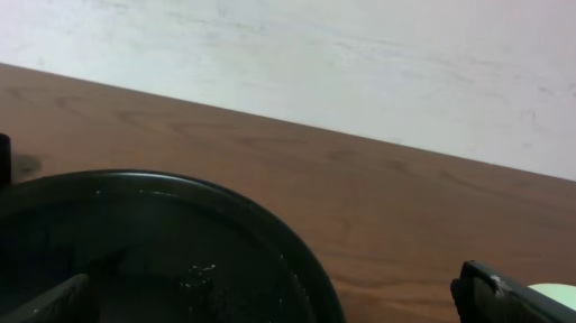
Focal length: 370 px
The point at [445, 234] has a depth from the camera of 41.6 centimeters.
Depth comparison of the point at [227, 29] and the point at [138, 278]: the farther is the point at [227, 29].
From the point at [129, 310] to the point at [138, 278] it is 2.9 centimeters.
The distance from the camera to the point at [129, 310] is 26.0 centimeters.
